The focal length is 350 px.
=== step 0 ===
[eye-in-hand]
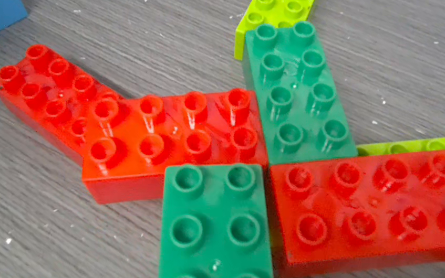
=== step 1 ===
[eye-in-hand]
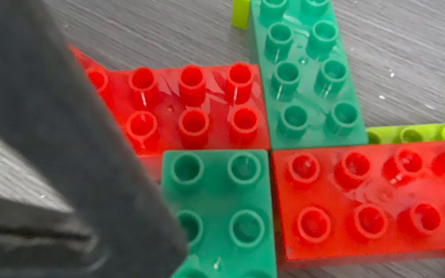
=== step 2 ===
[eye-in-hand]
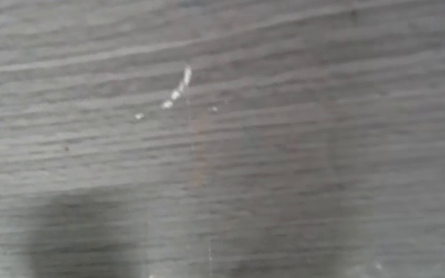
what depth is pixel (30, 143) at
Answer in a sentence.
In this image, the depth of pixel (30, 143) is roughly 10.2 cm.
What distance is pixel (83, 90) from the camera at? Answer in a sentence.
The depth at pixel (83, 90) is 9.8 cm.
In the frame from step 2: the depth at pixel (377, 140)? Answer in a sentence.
Along the camera's viewing axis, pixel (377, 140) is 9.1 cm out.
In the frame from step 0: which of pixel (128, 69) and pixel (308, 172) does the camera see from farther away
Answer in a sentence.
Between pixel (128, 69) and pixel (308, 172), the one lying at greater depth is pixel (128, 69).
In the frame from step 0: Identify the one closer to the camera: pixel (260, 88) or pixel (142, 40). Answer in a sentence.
For pixel (260, 88) versus pixel (142, 40), closer to the camera is pixel (260, 88).
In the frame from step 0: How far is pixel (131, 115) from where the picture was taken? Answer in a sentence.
The camera sees pixel (131, 115) at a depth of 13.4 cm.
